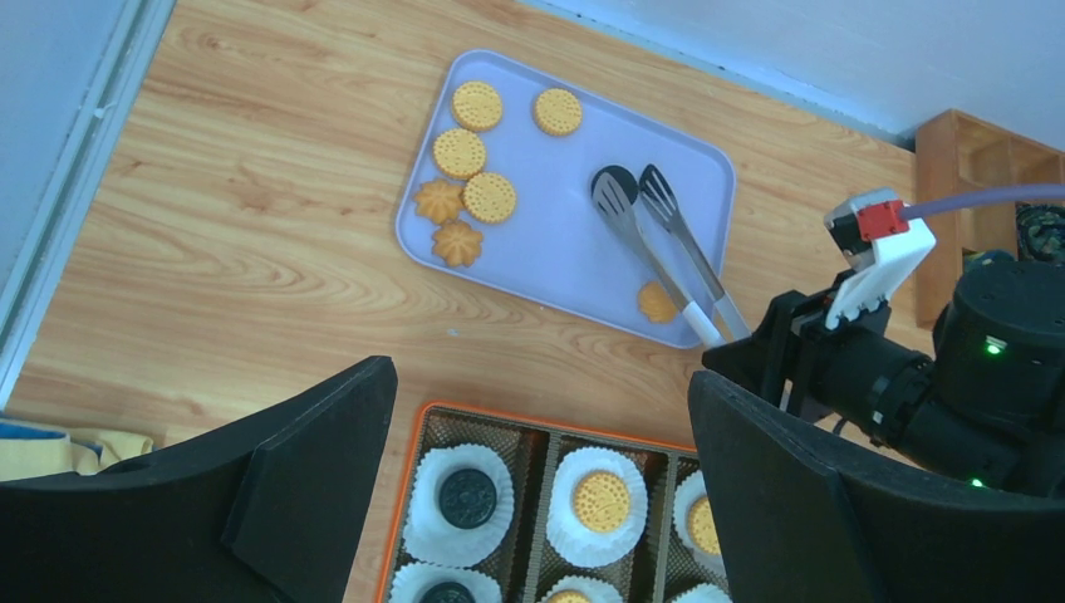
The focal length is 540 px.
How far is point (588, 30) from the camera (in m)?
0.56
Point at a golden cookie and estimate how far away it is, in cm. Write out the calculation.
Pixel: (460, 153)
Edges: (440, 134), (477, 172)
Apparent span = sqrt((477 - 440)^2 + (172 - 134)^2) = 53 px
Real span ≈ 4.7 cm
Depth = focal length * real span / apparent span = 540 * 4.7 / 53 = 47.9 cm
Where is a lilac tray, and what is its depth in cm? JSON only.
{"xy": [556, 260], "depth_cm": 50.0}
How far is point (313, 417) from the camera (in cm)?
9.9
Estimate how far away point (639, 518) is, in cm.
45.4
